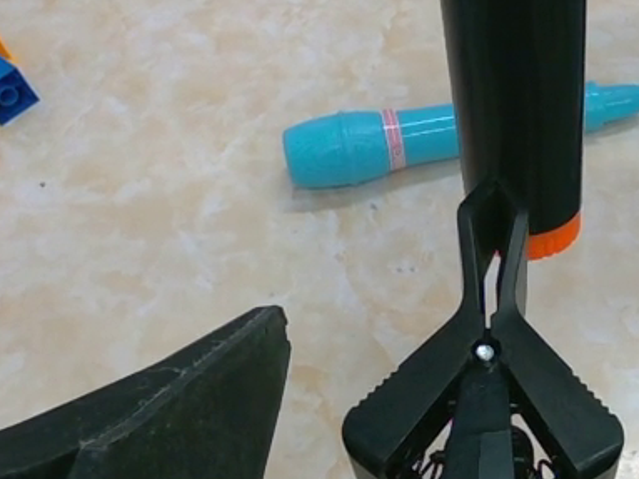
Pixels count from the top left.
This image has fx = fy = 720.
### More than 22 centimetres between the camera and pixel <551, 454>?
No

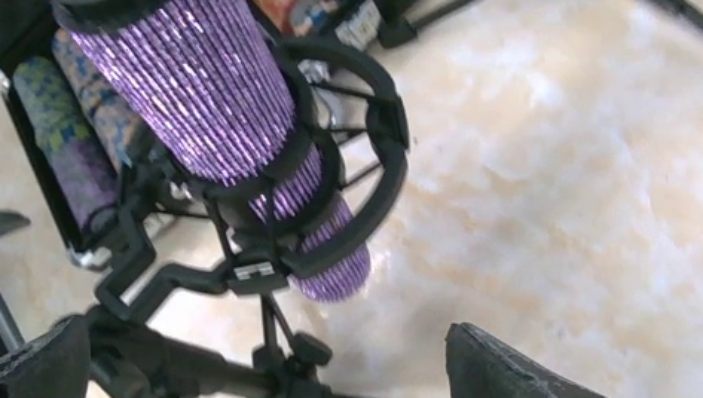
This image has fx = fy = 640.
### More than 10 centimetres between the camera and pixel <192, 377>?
Yes

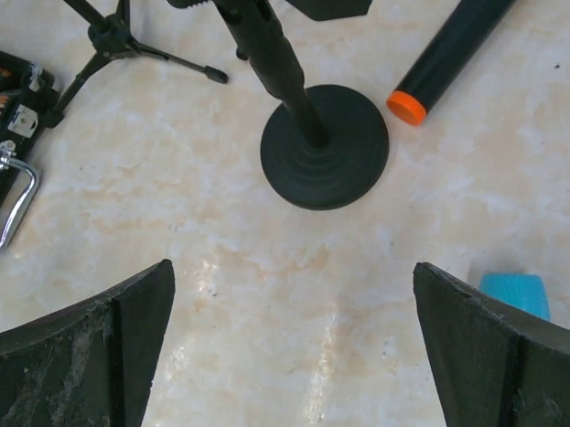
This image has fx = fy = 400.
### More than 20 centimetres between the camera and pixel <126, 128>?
Yes

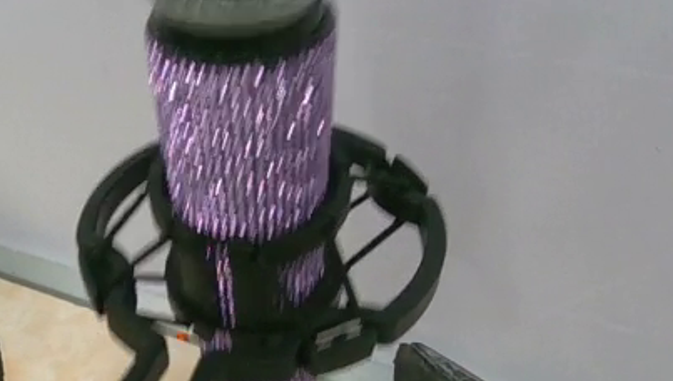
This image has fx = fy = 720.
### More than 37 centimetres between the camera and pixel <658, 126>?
No

